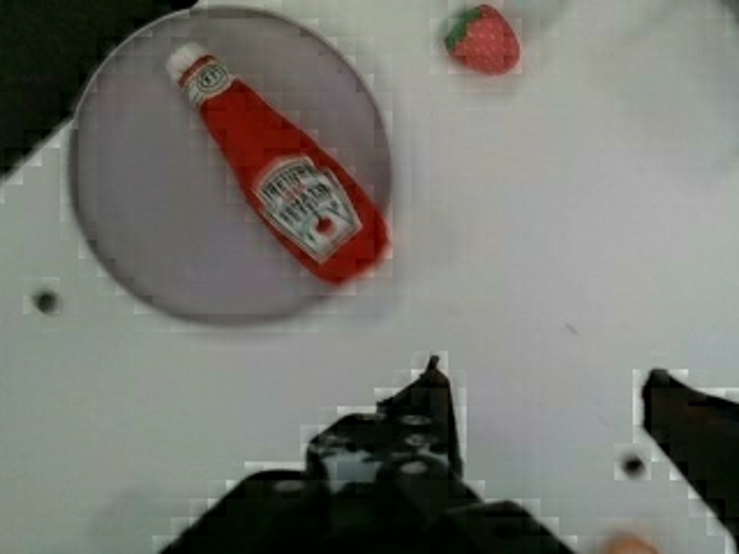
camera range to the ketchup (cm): 48
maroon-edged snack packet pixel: Can't see any maroon-edged snack packet
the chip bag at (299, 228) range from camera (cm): Not in frame
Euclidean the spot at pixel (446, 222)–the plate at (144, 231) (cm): 23
